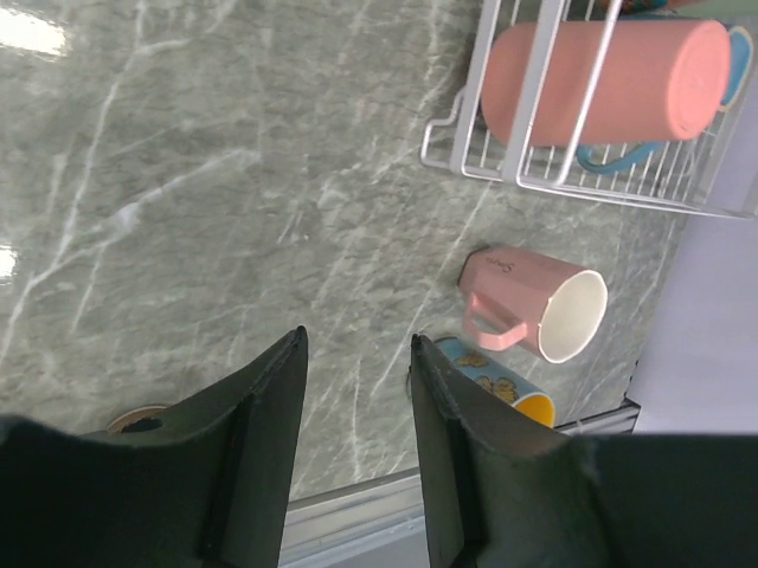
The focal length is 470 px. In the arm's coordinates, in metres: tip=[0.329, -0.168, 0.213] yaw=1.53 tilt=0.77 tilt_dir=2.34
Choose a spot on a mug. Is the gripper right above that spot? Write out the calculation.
Mug: at (540, 302)
Going straight down, the gripper lands at: (203, 224)
Gap right in the image ~ 0.217 m
Gap up in the image ~ -0.065 m
Image right, in the arm's axes = (cos(yaw), sin(yaw)) = (cos(1.53), sin(1.53)) = (0.041, 0.999)
Image up, in the arm's axes = (-sin(yaw), cos(yaw)) = (-0.999, 0.041)
Move = gap right * image right + gap up * image up = 0.217 * (0.041, 0.999) + (-0.065) * (-0.999, 0.041) = (0.074, 0.214) m
Target = tip + move = (0.329, -0.168) + (0.074, 0.214) = (0.403, 0.046) m
Distance to move = sqrt(0.074**2 + 0.214**2) = 0.226 m
Lined up (within 0.02 m)? 0.226 >= 0.02, so no
